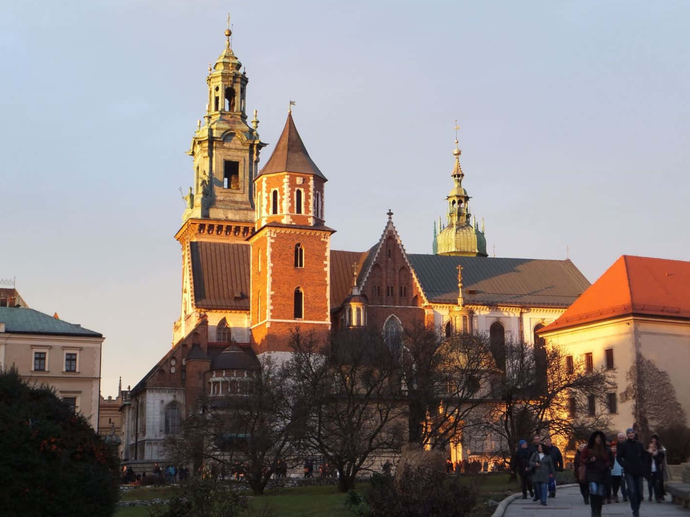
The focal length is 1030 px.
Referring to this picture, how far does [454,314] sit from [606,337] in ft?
47.6

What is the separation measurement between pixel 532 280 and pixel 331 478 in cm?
3709

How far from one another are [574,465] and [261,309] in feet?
131

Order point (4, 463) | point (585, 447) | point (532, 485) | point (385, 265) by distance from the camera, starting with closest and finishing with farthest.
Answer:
1. point (4, 463)
2. point (585, 447)
3. point (532, 485)
4. point (385, 265)

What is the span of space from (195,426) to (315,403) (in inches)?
197

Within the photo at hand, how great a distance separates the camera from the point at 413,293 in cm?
6869

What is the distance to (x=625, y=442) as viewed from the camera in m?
20.5

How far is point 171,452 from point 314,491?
10911 mm

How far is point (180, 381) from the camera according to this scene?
211ft

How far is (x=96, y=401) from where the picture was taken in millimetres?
57924

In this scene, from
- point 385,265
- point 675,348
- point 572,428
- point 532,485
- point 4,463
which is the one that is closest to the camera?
point 4,463

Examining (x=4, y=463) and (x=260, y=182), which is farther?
(x=260, y=182)

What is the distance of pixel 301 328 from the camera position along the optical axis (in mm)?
61934

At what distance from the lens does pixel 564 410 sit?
49.9 m

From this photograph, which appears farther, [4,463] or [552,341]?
[552,341]

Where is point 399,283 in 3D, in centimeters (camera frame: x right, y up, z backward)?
(357, -164, -6813)

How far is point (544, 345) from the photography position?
63.5 metres

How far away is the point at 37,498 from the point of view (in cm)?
1738

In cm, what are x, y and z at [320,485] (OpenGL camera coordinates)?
(-94, -868, -3928)

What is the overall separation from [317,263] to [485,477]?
2680 centimetres

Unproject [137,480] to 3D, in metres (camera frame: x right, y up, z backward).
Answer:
(-9.48, -10.19, -47.08)

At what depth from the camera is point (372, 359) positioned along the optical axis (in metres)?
44.6

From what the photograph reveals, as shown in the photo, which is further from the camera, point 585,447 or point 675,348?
point 675,348
